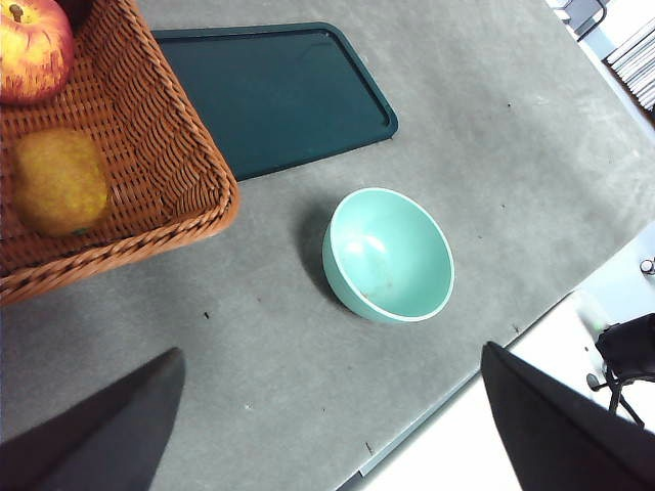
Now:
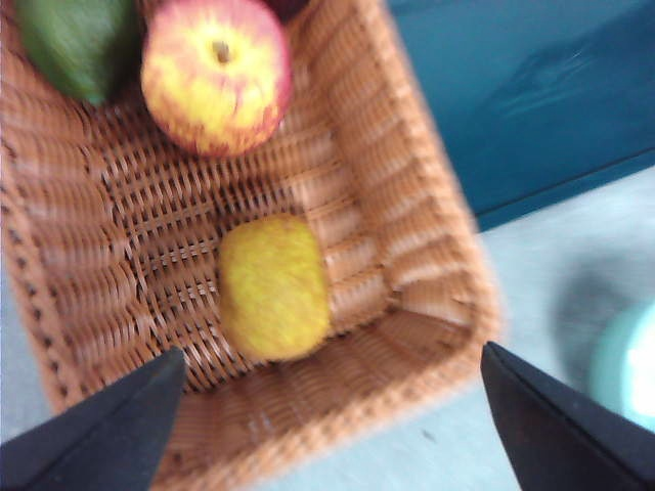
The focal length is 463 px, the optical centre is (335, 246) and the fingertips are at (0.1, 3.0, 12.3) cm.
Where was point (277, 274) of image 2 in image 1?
[63, 158]
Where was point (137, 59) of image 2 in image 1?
out of view
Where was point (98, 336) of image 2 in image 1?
out of view
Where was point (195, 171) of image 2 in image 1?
out of view
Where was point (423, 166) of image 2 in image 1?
[177, 102]
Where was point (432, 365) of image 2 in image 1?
[191, 220]
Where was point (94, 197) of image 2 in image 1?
out of view
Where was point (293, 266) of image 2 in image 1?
[76, 155]
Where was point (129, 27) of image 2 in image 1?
out of view
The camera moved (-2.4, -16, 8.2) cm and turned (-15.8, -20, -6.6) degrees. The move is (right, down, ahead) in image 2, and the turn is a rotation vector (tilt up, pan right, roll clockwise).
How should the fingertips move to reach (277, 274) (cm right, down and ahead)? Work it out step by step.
Match in image 1: (63, 158)
Lens distortion: small
With the camera's turn undone = (63, 158) rotated by (15.8, 20, 6.6) degrees = (253, 13)
Disparity in y = 13 - 274 = -261 px
Pixels from centre = 13 - 246 = -233 px
Depth = (focal length * move down - pixels from centre * move ahead) / disparity = (463 * (-16) - (-233) * 8.2) / (-261) = (-7408 - (-1910.6)) / (-261) = -5497.4 / (-261) = 21.1 cm
Right of the camera = (x - centre x) * depth / focal length = (277 - 335) * 21.1 / 463 = -2.6 cm
Down from the camera = (y - centre y) * depth / focal length = (274 - 246) * 21.1 / 463 = 1.3 cm
From the fingertips = (right, down, depth) - fingertips = (-2.6, 1.3, 21.1) - (0.1, 3.0, 12.3) = (-2.7, -1.7, 8.8) cm
If I closed now, would that point be between the fingertips? no
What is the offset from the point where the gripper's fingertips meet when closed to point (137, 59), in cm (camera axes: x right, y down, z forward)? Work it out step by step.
Match in image 1: out of view, so can't triangulate
Depth: about 23.7 cm
Right of the camera: about -10.0 cm
Down from the camera: about -9.5 cm
From the fingertips = (right, down, depth) - fingertips = (-10.0, -9.5, 23.7) - (0.1, 3.0, 12.3) = (-10.1, -12.5, 11.4) cm
If I closed now, would that point be between the fingertips? no
